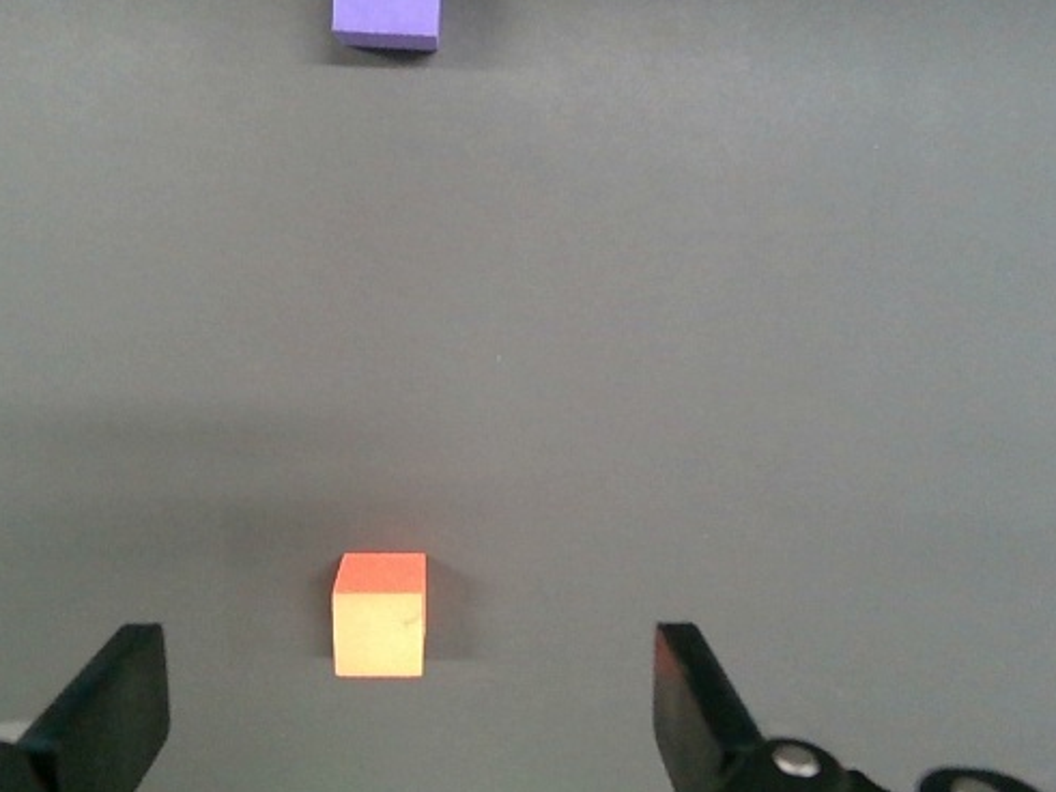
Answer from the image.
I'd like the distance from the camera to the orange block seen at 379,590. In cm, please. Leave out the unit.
56.5

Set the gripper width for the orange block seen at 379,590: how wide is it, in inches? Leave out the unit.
2.4

